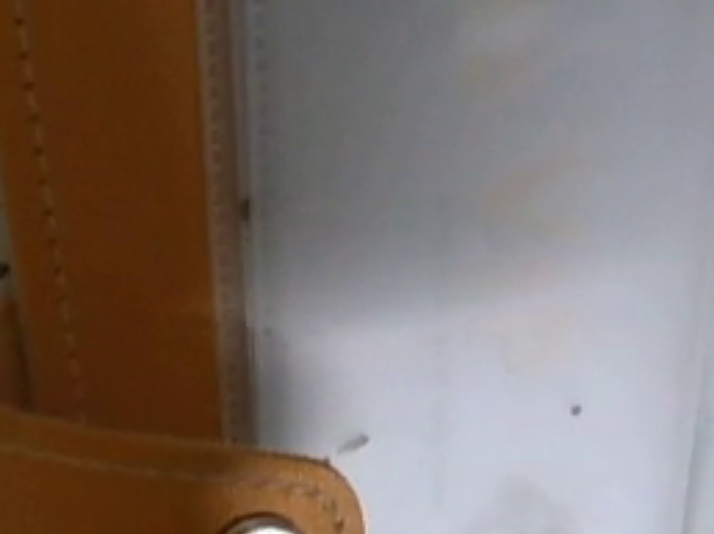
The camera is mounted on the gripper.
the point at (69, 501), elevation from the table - 2.1 cm
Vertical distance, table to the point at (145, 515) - 2.4 cm
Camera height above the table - 10.1 cm
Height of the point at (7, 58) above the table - 0.0 cm
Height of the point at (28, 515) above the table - 2.0 cm
